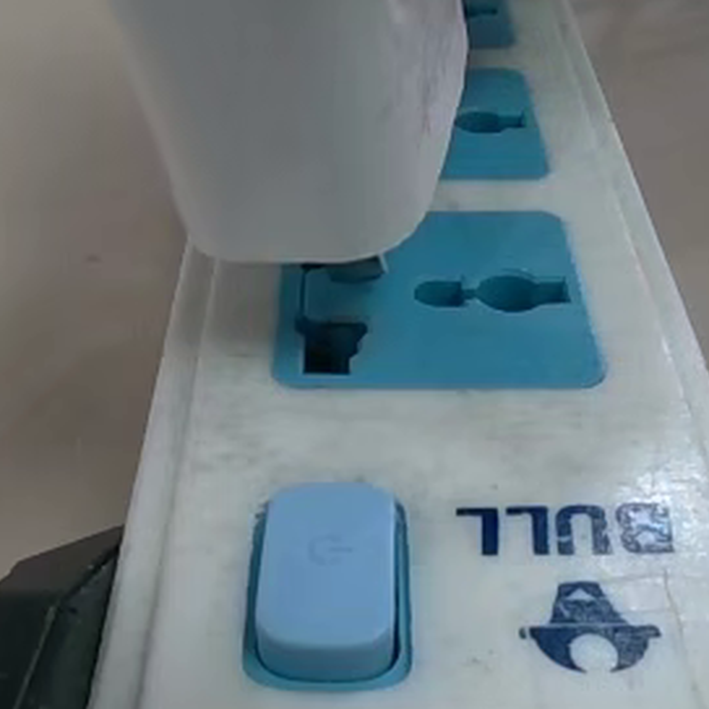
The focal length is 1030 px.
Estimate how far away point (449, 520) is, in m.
0.09
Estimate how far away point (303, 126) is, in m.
0.08
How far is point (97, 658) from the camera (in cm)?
8.2
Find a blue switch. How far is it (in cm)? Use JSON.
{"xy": [327, 624], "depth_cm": 7.9}
